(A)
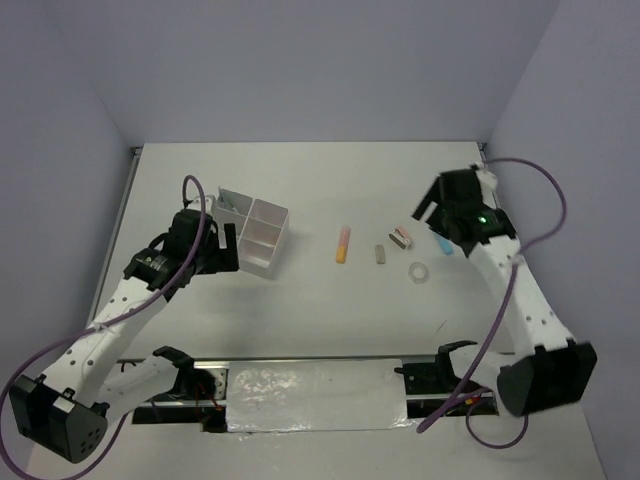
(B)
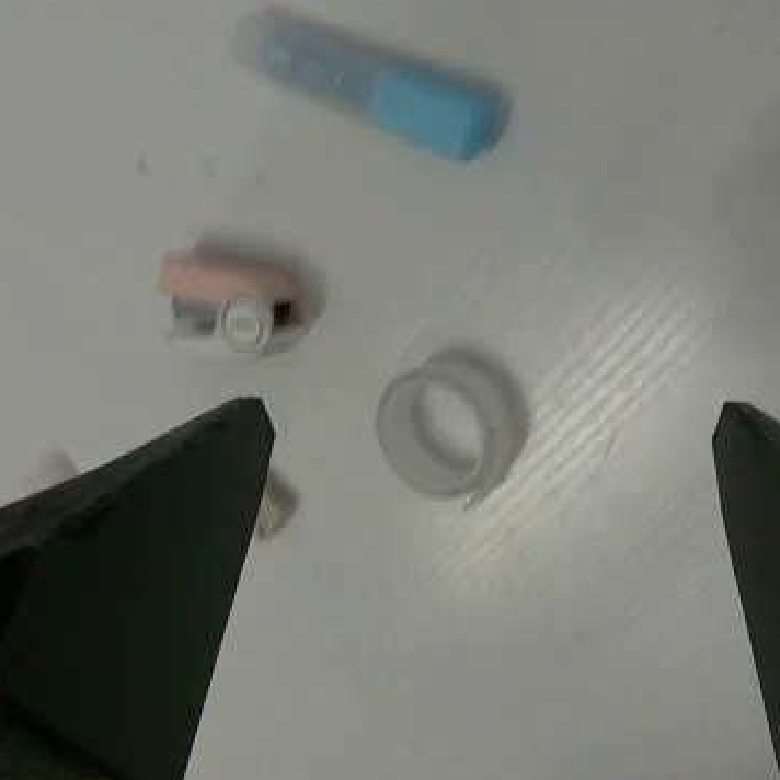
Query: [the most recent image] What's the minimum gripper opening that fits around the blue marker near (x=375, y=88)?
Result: 29 millimeters
